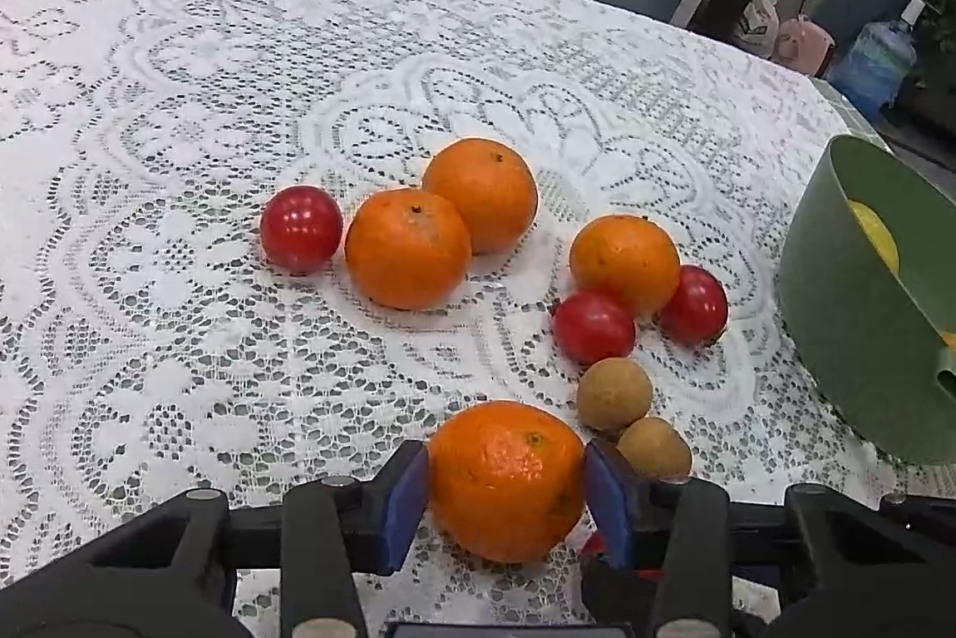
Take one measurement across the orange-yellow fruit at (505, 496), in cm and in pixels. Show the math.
Actual size ≈ 4.2 cm
Opposite edges: (504, 401), (507, 562)
Size in the image = sqrt((507 - 504)^2 + (562 - 401)^2) = 161 px
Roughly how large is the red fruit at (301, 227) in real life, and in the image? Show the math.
Actual size ≈ 3.2 cm
Opposite edges: (301, 185), (301, 274)
Size in the image = 274 - 185 = 89 px
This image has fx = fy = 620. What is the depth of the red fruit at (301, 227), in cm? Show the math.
Depth = focal length * actual size / size in the image = 620 * 3.2 / 89 = 22.3 cm
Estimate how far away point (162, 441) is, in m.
0.159
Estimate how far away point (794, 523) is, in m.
0.087
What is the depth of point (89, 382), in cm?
16.1
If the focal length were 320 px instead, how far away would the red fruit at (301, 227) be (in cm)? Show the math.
Depth = focal length * actual size / size in the image = 320 * 3.2 / 89 = 11.5 cm
